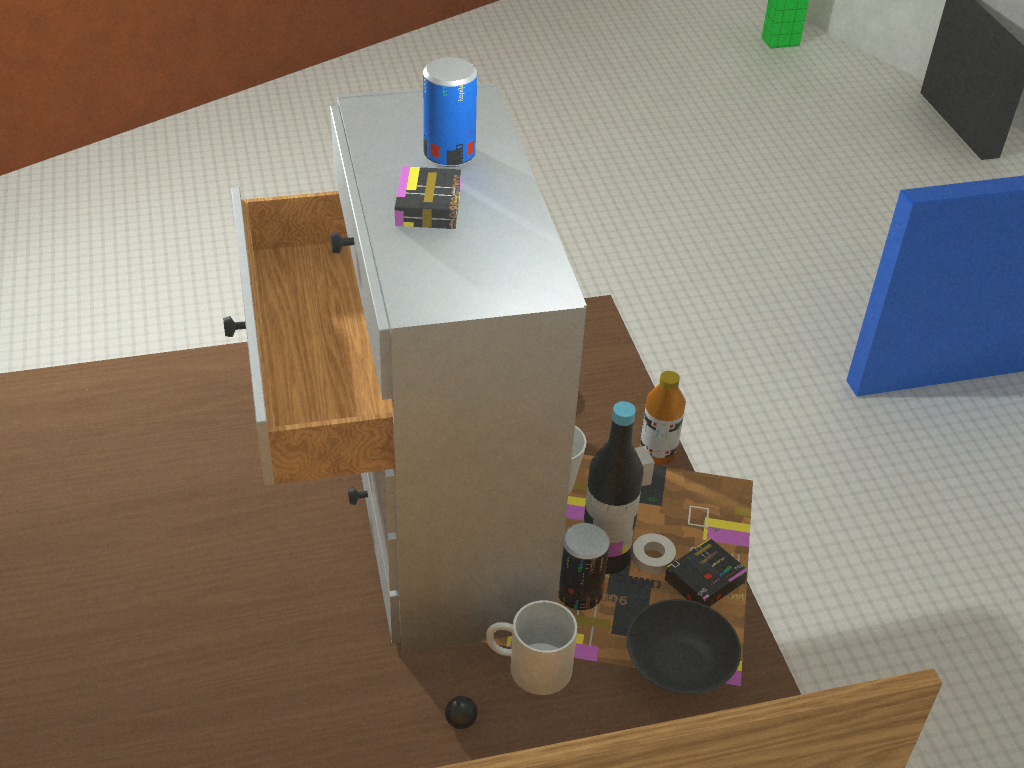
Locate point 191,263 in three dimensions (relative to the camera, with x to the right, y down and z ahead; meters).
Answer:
(-0.841, -0.316, 3.454)

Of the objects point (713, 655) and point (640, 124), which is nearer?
point (713, 655)

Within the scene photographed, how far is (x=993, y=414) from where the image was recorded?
3142mm

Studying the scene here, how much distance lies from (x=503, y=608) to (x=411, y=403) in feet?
1.40

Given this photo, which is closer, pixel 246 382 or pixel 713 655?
pixel 713 655

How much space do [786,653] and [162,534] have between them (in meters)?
1.28

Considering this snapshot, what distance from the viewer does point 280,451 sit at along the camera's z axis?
1.53 m

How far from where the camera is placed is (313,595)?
1893 mm

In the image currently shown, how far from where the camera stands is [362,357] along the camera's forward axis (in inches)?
68.32

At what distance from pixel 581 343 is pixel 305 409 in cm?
38.1

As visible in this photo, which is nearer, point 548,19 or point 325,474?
point 325,474

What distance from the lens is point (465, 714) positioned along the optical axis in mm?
1713

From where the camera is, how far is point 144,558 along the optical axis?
76.04 inches

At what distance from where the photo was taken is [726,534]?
2.01 metres

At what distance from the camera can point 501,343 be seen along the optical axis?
1475 mm

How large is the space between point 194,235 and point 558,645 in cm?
208.9

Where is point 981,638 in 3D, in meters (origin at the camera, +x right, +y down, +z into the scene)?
(0.946, 0.513, 2.652)

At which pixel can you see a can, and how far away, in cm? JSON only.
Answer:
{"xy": [583, 566], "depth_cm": 182.0}
